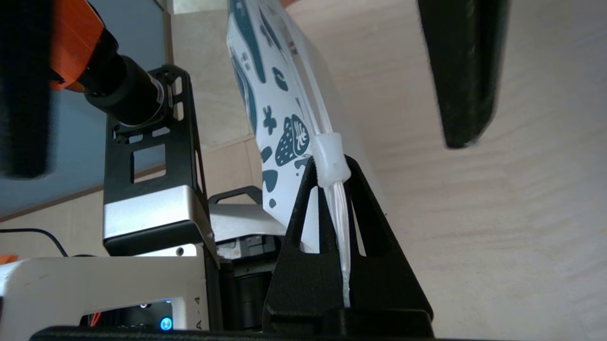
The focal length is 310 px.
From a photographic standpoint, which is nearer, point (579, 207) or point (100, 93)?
point (579, 207)

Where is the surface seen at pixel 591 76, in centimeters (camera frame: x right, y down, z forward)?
(19.5, -6.5, 20.8)

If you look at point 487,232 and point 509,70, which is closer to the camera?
point 487,232

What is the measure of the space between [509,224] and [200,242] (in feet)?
1.24

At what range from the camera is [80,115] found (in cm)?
85.0

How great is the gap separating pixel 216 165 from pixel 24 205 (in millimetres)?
857

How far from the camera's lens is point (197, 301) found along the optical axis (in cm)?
39.0

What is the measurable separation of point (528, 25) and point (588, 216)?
0.15m

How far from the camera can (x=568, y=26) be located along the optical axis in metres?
0.22

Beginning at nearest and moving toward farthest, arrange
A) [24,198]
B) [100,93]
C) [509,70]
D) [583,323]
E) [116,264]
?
[583,323] < [509,70] < [116,264] < [100,93] < [24,198]

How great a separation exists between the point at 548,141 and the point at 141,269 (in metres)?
0.36

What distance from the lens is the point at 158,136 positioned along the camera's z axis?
490mm

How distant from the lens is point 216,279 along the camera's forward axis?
0.45m

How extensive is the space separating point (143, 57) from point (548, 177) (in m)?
1.44

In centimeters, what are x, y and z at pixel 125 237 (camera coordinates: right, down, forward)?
(-25.8, 9.6, 43.5)

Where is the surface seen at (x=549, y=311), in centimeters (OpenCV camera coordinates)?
(13.7, 7.9, 17.0)

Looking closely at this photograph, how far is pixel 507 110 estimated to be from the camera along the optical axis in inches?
8.43

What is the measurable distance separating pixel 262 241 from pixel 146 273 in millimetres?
505

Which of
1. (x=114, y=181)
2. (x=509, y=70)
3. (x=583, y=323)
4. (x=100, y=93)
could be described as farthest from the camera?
(x=114, y=181)

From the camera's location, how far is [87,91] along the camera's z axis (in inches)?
15.84

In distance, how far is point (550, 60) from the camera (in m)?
0.22

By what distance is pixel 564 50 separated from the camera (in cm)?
21.8

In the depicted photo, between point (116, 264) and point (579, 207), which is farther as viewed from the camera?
point (116, 264)
